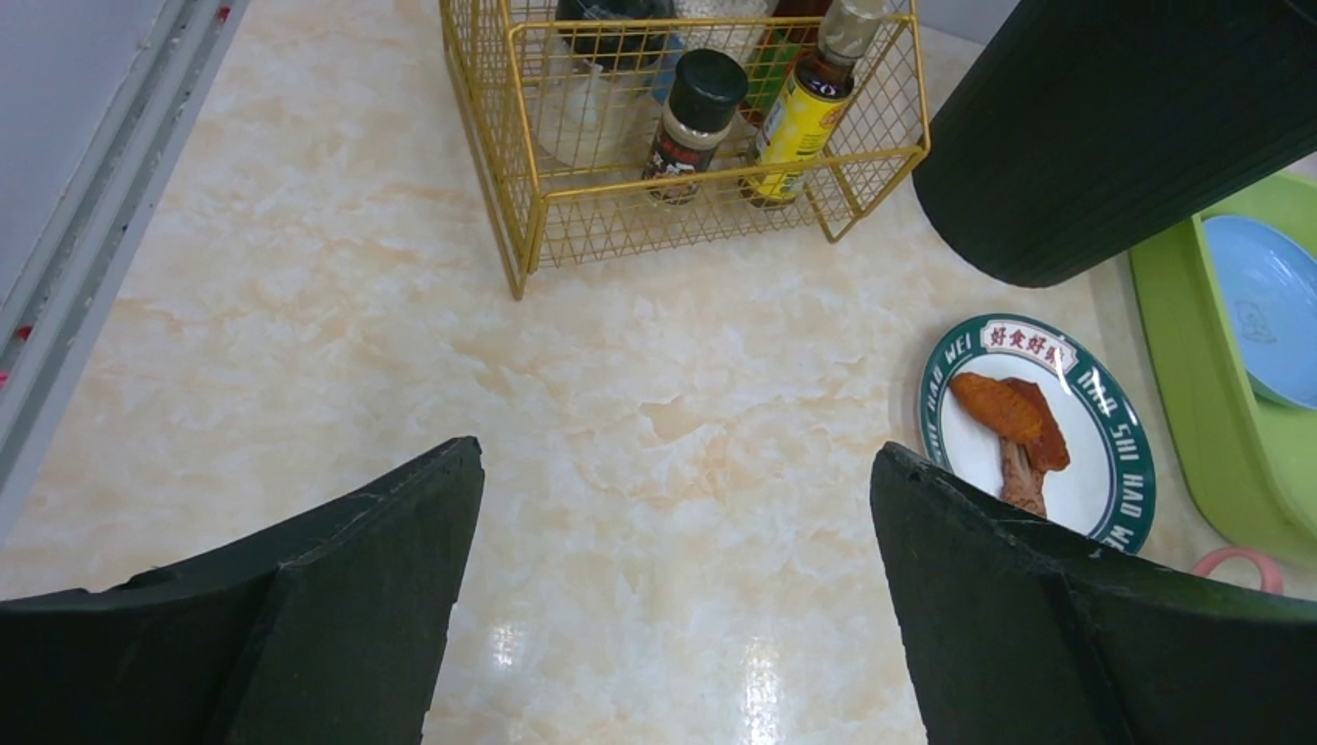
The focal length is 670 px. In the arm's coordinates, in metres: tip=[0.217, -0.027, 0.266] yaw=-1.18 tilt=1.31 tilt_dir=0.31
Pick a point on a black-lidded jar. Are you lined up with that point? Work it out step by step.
Black-lidded jar: at (710, 84)
Going straight down, the gripper lands at: (547, 593)
Offset right in the picture ≈ 0.053 m
Offset up in the picture ≈ 0.246 m
Picture right, in the arm's axes = (cos(yaw), sin(yaw)) = (cos(-1.18), sin(-1.18)) = (0.381, -0.925)
Picture up, in the arm's axes = (-sin(yaw), cos(yaw)) = (0.925, 0.381)
Move = offset right · picture right + offset up · picture up = 0.053 · (0.381, -0.925) + 0.246 · (0.925, 0.381) = (0.248, 0.045) m
New position = tip + move = (0.217, -0.027) + (0.248, 0.045) = (0.465, 0.018) m
Distance to move = √(0.248² + 0.045²) = 0.252 m
Lined up (within 0.02 m)? 0.252 ≥ 0.02, so no
